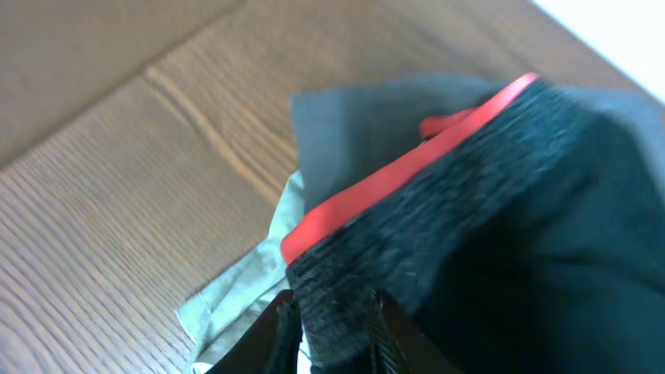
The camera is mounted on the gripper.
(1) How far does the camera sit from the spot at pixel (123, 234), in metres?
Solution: 0.238 metres
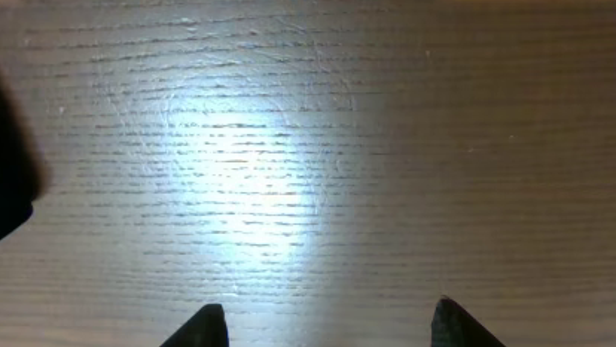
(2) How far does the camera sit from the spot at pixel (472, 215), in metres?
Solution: 0.199 metres
